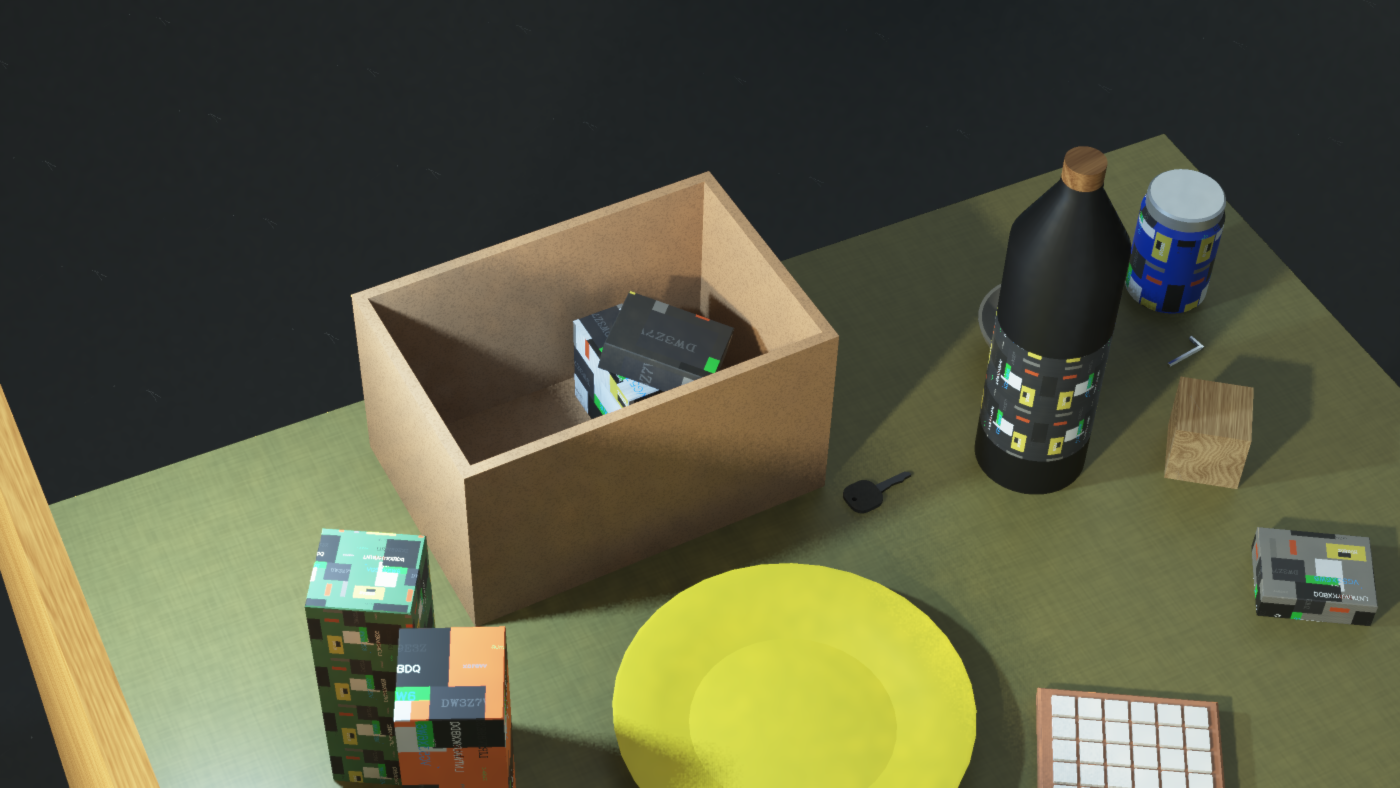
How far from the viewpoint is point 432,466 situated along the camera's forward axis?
1689mm

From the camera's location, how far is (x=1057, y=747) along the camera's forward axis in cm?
166.3

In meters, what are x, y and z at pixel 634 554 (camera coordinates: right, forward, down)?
(-0.050, 1.780, 0.122)

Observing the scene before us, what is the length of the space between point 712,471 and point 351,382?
3.782ft

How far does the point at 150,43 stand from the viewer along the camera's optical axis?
10.633ft

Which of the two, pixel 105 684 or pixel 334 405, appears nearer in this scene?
pixel 105 684

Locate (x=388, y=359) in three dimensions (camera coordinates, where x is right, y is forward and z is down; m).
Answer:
(-0.225, 1.699, -0.025)

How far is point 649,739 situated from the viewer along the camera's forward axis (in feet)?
5.452

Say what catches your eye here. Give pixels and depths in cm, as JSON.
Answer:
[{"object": "cube", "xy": [1209, 432], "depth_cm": 181.4}, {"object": "jar", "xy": [1176, 241], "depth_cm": 191.2}]

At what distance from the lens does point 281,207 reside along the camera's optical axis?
3.026 meters

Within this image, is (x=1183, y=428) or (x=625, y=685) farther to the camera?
(x=1183, y=428)

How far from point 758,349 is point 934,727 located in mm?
343

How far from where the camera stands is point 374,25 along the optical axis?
10.756 feet

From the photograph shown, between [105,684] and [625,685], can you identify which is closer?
[105,684]

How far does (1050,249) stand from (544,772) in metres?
0.515

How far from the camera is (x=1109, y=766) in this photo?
165.3 cm

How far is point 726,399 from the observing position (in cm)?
170.3

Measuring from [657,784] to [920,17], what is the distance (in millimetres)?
1899
